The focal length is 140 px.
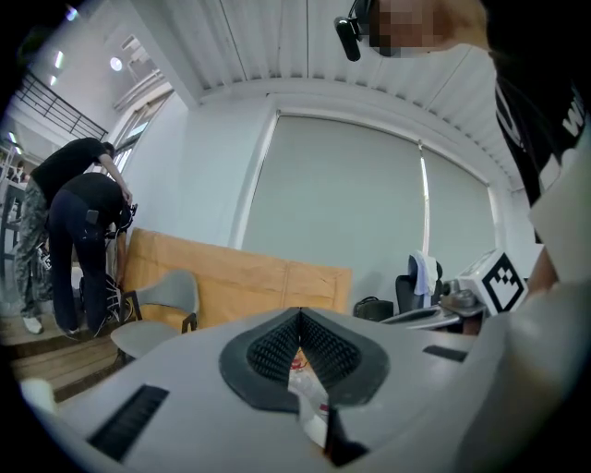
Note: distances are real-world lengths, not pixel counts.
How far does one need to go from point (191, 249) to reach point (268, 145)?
117.7 centimetres

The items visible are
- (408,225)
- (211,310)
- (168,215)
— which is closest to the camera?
(211,310)

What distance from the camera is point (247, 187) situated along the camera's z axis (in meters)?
1.06

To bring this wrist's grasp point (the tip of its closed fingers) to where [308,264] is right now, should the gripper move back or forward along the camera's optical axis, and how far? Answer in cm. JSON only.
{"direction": "forward", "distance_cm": 76.0}

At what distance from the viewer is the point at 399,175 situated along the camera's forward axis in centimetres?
117.5

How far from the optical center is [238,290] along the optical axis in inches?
33.09

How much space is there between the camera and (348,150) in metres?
1.21

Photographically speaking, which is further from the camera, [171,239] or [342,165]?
[342,165]

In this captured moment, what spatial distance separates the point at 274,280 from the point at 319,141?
1.33 metres

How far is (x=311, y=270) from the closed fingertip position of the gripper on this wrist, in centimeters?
77.1

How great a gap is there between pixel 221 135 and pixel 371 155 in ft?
4.95

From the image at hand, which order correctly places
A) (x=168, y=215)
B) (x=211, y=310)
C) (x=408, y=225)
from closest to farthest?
(x=211, y=310) → (x=168, y=215) → (x=408, y=225)

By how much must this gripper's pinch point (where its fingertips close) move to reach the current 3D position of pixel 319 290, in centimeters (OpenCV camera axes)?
(13.2, 28.1, 72.9)

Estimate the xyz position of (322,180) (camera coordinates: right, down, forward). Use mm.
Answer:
(220, -499, 1167)

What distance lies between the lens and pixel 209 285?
84.3 centimetres

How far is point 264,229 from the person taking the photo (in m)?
1.12

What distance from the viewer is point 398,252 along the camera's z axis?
3.613 feet

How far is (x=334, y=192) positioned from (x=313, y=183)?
20.1cm

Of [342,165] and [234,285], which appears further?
[342,165]

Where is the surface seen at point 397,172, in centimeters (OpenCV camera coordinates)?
(102.4, -66.8, 117.9)

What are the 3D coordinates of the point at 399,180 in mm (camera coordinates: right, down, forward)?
(1023, -572, 1169)

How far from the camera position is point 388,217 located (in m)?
1.13

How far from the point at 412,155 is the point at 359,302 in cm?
170.2

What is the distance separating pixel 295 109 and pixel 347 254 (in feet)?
5.32

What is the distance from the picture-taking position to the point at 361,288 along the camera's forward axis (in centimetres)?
106.7

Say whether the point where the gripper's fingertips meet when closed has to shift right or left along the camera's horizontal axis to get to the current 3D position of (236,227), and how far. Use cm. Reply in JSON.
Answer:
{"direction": "left", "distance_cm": 47.0}

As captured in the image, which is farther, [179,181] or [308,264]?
[179,181]
